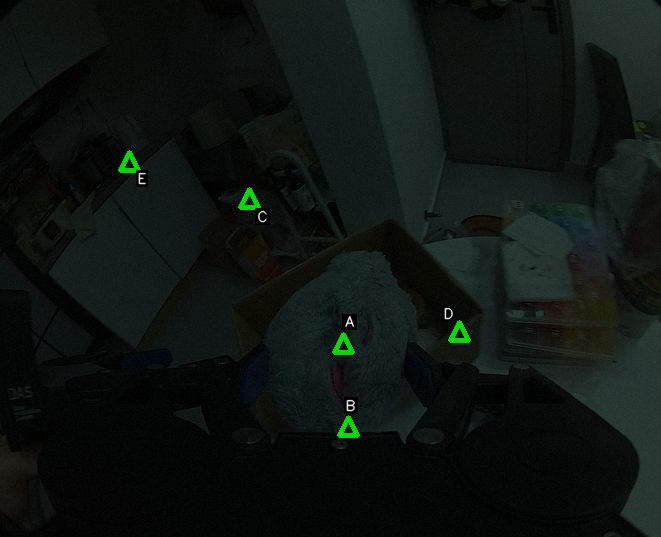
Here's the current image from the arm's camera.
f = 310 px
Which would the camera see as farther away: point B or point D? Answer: point D
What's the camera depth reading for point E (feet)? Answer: 4.3
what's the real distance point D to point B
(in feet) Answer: 0.5
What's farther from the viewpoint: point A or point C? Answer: point C
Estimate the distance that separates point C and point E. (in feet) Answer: 2.5
